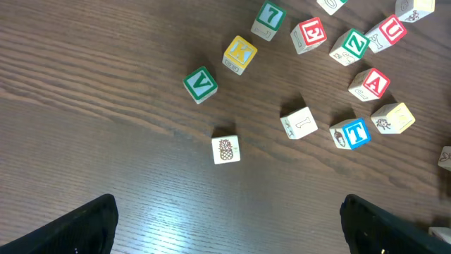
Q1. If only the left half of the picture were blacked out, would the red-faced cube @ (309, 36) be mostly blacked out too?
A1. No.

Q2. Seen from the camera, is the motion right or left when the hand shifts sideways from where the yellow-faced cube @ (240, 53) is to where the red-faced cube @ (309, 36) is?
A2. Right.

